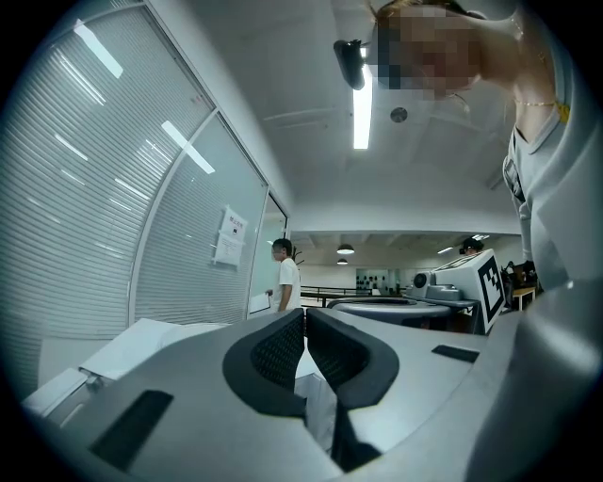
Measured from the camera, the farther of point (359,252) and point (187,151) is point (359,252).
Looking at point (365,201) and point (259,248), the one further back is point (365,201).
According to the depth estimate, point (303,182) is 2.9 m from the camera.
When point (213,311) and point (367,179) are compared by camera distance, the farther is point (367,179).
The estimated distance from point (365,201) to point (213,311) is 2.7 m.
